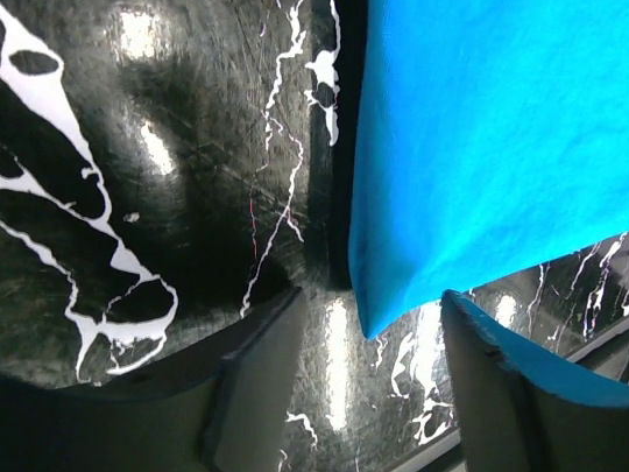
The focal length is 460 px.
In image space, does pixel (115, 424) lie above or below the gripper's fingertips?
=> Below
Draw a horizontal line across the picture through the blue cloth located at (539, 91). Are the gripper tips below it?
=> Yes
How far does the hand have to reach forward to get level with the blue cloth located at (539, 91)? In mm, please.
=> 71 mm
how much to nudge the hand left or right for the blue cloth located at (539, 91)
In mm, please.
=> Right: 63 mm
